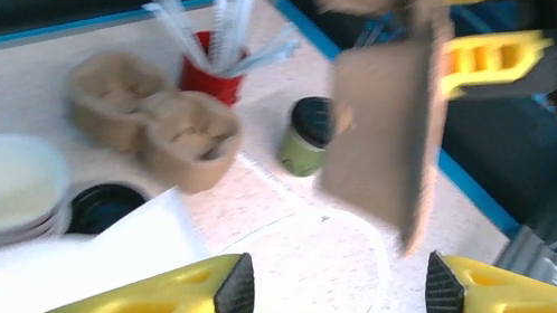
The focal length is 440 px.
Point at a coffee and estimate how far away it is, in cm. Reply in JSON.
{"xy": [308, 138], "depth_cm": 58.4}
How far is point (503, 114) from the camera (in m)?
0.77
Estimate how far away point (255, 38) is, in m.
0.85
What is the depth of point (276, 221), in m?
0.61
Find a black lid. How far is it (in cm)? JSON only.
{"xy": [106, 208], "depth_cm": 48.4}
